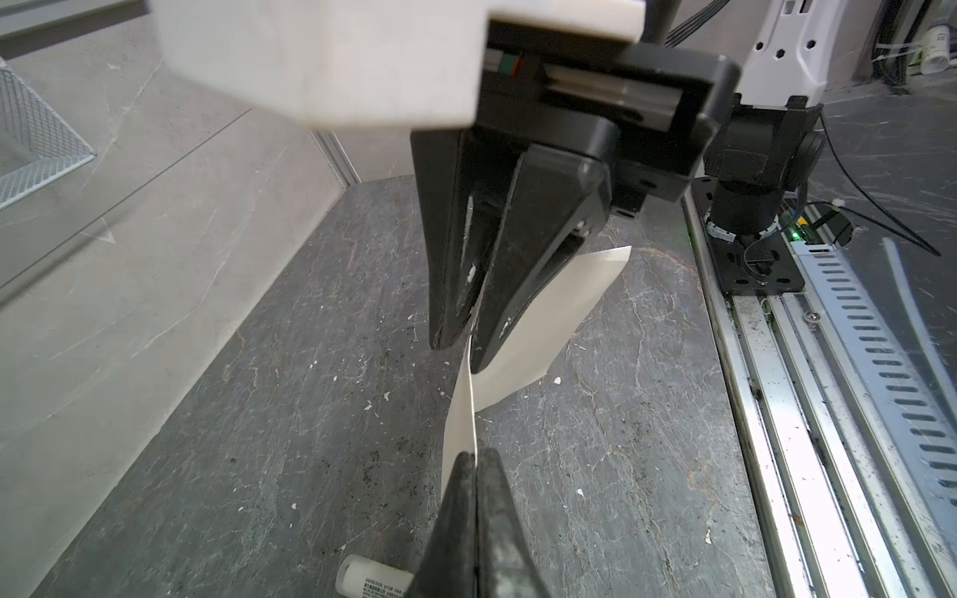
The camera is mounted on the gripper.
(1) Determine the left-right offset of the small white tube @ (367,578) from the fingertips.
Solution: 8.6 cm left
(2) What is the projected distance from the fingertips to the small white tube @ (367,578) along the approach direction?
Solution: 7.9 cm
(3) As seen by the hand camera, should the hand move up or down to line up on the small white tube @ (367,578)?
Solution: down
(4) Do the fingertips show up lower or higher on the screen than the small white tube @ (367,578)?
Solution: higher
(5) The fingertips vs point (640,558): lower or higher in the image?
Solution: higher
